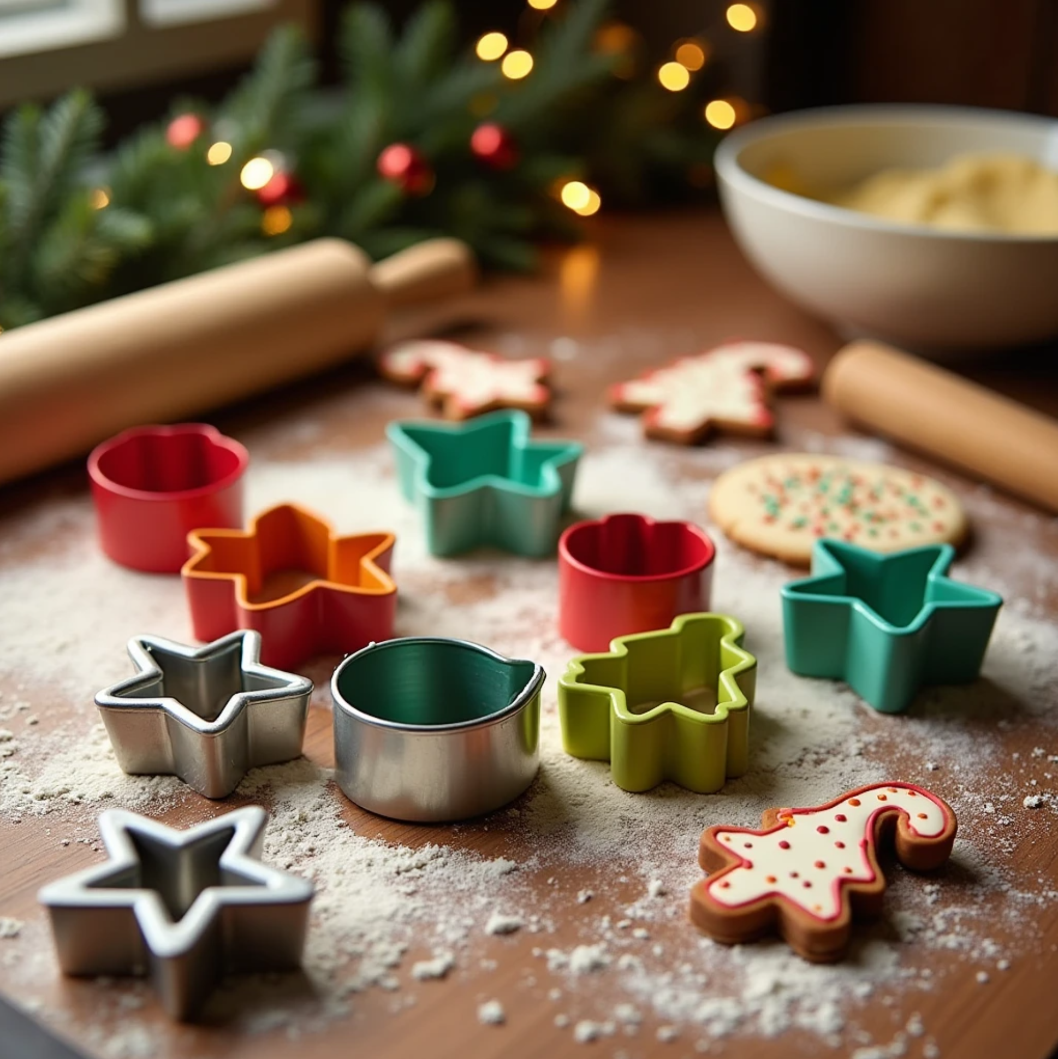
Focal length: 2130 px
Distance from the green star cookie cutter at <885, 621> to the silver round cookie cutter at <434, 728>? 182 mm
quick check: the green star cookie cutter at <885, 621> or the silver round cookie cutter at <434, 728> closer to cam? The silver round cookie cutter
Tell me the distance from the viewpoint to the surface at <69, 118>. 818 mm
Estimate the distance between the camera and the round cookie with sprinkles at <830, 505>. 745 mm
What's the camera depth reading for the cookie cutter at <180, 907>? 563 mm
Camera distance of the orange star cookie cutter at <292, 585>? 705 mm
